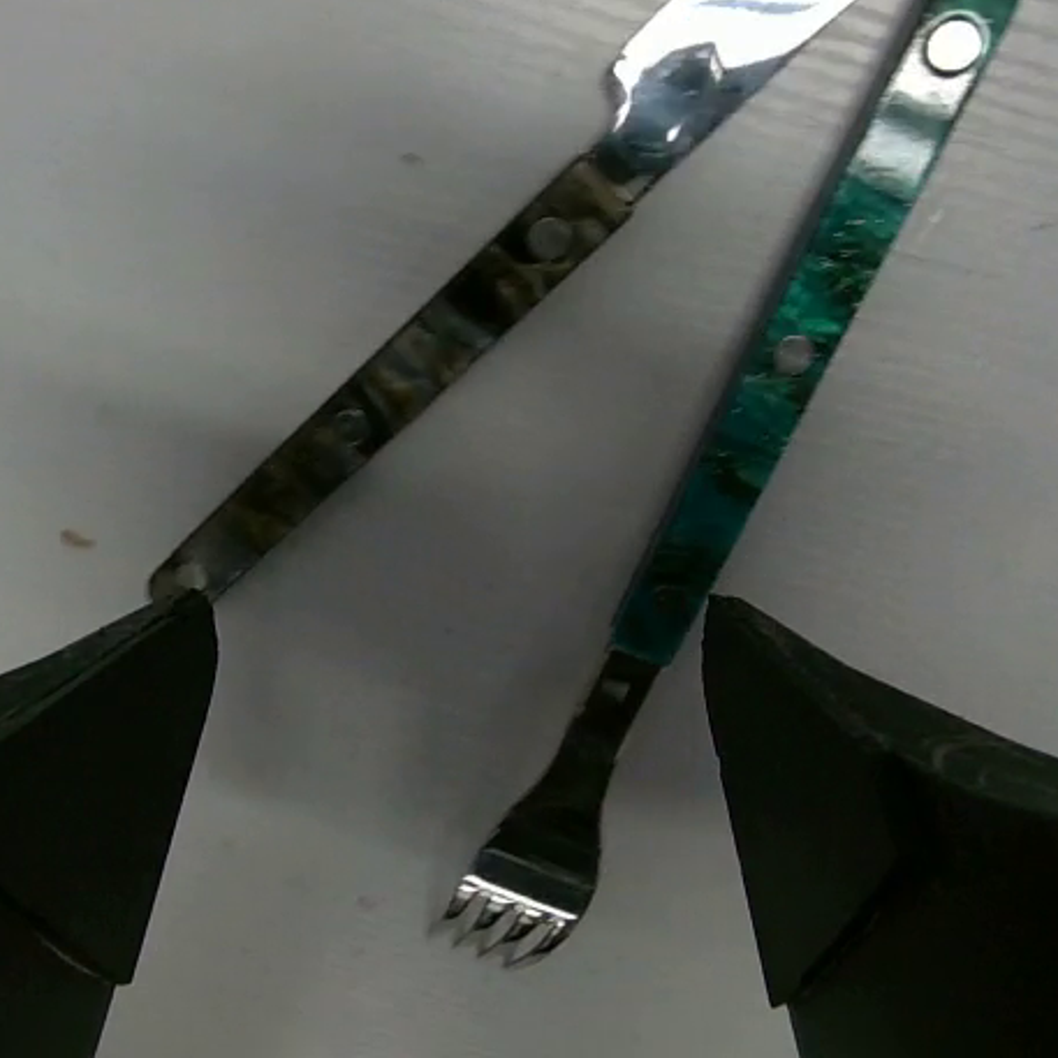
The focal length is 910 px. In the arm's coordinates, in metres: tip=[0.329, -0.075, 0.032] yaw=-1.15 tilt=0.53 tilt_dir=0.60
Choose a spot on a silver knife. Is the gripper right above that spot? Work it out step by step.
Silver knife: at (760, 3)
Going straight down, the gripper lands at: (471, 561)
Offset right in the picture ≈ 0.043 m
Offset up in the picture ≈ 0.090 m
Picture right, in the arm's axes = (cos(yaw), sin(yaw)) = (cos(-1.15), sin(-1.15)) = (0.408, -0.913)
Picture up, in the arm's axes = (-sin(yaw), cos(yaw)) = (0.913, 0.408)
Move = offset right × picture right + offset up × picture up = 0.043 × (0.408, -0.913) + 0.090 × (0.913, 0.408) = (0.100, -0.003) m
Target = tip + move = (0.329, -0.075) + (0.100, -0.003) = (0.429, -0.078) m
Distance to move = √(0.100² + (-0.003)²) = 0.100 m
Lined up (within 0.02 m)? 0.100 ≥ 0.02, so no
